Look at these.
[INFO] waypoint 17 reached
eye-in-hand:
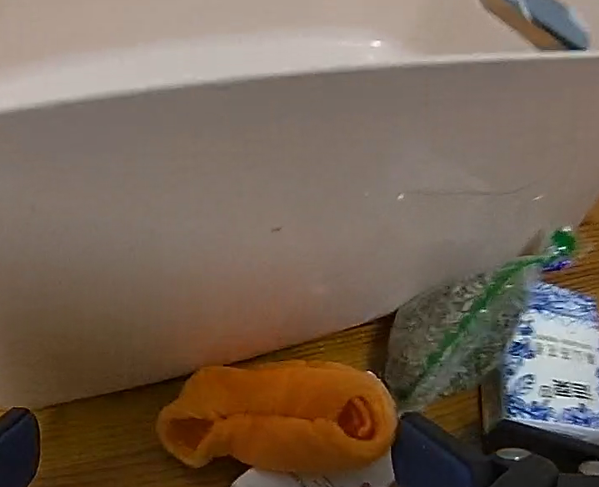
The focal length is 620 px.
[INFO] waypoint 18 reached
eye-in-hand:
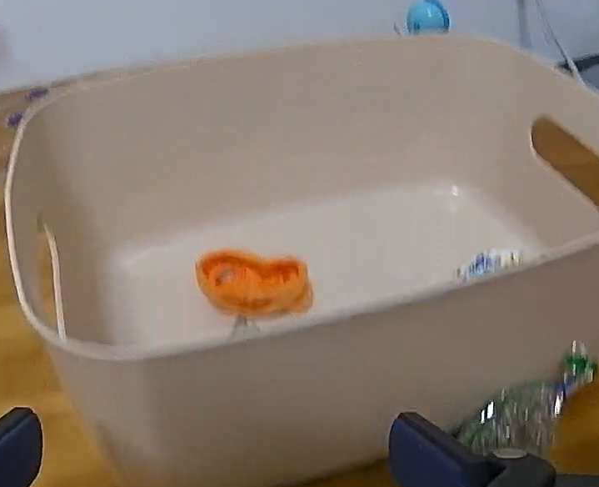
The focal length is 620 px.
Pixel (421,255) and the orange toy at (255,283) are 4.4 in apart.
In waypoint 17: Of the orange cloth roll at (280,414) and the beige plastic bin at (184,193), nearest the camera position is the beige plastic bin.
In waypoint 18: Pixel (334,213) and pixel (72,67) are 14.6 in apart.
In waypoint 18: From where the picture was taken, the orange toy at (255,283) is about 13.7 in away.
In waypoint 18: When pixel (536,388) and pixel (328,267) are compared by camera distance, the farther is pixel (328,267).
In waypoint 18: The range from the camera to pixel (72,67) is 24.2 in.
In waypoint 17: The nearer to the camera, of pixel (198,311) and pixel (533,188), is pixel (198,311).
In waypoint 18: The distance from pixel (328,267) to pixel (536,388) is 6.3 in.
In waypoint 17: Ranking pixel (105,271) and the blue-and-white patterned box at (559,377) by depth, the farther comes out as the blue-and-white patterned box at (559,377).
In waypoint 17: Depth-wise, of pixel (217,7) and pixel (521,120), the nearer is pixel (521,120).
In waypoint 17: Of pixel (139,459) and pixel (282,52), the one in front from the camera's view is pixel (139,459).
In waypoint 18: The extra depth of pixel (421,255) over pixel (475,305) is 7.3 in.
